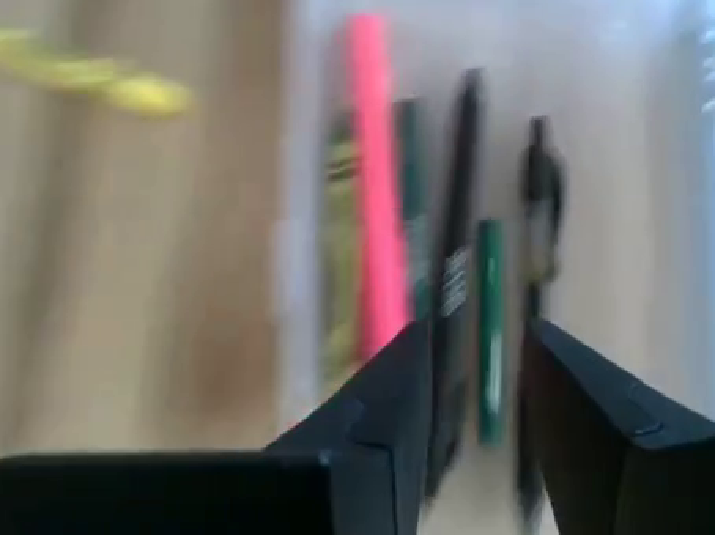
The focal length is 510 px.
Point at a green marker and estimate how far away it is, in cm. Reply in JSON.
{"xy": [490, 235], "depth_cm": 16.6}
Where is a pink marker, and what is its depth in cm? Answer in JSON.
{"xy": [386, 315], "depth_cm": 15.5}
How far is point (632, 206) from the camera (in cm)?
18.3
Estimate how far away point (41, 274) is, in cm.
15.1
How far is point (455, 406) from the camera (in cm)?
15.8
